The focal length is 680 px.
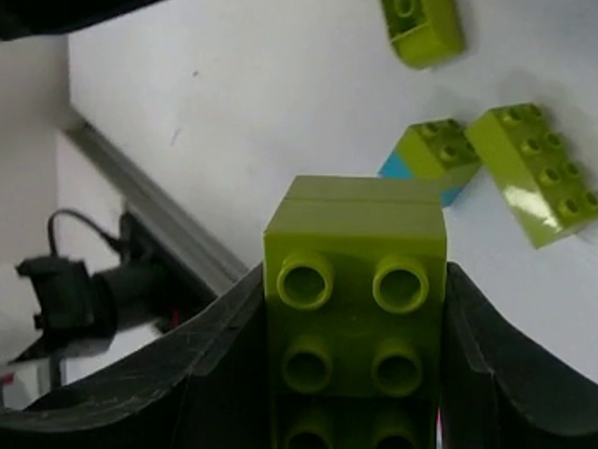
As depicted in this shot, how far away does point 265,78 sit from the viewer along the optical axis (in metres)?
0.486

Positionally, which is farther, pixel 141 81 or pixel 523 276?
pixel 141 81

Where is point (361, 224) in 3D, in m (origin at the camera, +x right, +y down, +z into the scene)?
(0.011, 0.000, 0.119)

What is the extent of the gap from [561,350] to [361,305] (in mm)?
243

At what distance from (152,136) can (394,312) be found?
58.1 centimetres

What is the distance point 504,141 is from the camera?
288mm

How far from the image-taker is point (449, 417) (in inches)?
4.18

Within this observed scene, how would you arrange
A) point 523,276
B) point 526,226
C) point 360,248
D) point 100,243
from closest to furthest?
point 360,248 < point 526,226 < point 523,276 < point 100,243

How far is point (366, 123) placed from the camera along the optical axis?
0.406 meters

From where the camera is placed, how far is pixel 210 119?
0.565 m

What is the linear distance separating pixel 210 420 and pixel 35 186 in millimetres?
859

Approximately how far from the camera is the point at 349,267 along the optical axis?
0.115 meters

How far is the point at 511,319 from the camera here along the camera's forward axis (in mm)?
345

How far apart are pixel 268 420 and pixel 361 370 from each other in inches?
0.78

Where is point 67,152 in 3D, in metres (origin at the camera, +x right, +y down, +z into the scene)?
(-0.272, -0.087, 0.839)

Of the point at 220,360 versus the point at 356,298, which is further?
the point at 356,298

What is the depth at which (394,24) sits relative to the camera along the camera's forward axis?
342 mm

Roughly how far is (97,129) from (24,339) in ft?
1.034

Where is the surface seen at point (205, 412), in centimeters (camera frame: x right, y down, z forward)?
(-1.1, 2.3, 8.5)

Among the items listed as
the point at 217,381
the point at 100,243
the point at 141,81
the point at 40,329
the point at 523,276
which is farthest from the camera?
the point at 100,243

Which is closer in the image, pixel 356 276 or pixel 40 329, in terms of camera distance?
pixel 356 276

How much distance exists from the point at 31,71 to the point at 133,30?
0.716 feet

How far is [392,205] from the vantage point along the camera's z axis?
0.427 feet
